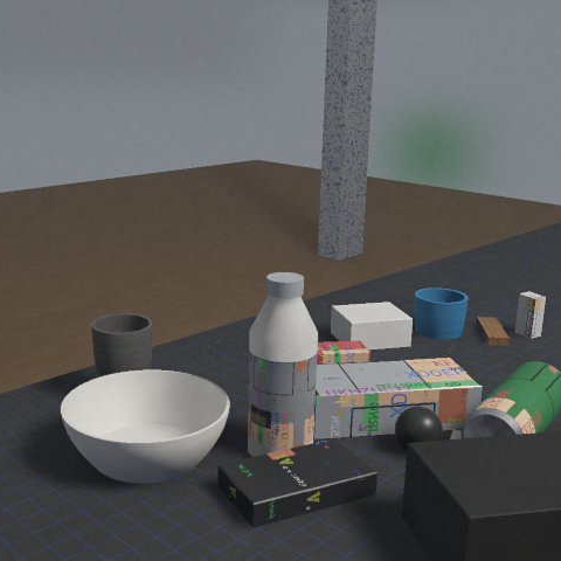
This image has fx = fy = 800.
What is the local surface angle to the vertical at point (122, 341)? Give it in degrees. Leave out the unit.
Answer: 1
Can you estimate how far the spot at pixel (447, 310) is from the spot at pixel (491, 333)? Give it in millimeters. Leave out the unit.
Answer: 61
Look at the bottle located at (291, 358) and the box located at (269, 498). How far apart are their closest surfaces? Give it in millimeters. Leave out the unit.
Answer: 7
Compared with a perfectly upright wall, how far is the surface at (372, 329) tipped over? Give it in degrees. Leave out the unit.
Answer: 0
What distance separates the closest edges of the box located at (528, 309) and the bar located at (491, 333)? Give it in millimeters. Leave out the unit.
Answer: 17
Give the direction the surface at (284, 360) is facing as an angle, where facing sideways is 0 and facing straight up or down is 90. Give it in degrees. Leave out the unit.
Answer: 1
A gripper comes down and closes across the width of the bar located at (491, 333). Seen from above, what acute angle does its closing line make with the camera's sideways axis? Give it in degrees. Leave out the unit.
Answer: 2
